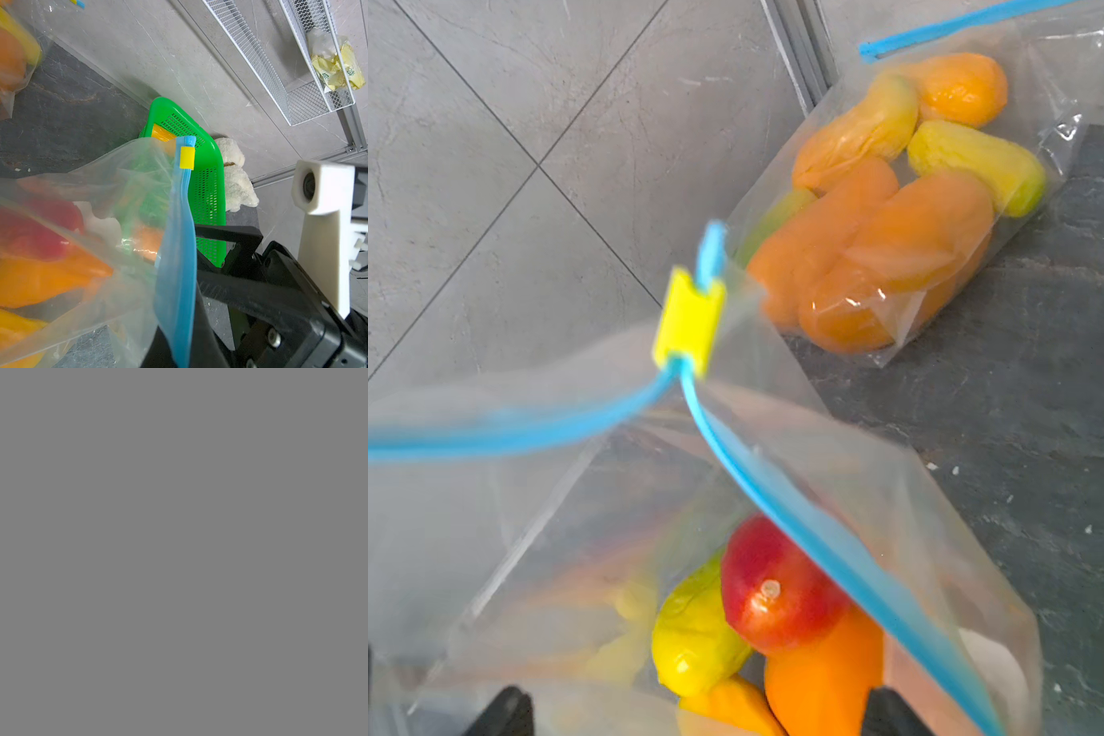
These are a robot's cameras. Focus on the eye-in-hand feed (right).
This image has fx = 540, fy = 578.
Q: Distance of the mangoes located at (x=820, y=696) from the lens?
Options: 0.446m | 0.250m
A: 0.250m
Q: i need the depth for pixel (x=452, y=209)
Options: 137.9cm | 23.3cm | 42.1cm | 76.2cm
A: 42.1cm
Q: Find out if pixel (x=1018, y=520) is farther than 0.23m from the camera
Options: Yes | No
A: Yes
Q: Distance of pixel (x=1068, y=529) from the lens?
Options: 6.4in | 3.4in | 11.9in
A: 11.9in
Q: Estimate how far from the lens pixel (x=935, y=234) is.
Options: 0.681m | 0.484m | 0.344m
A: 0.344m
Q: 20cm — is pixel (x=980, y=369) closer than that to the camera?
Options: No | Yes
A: No
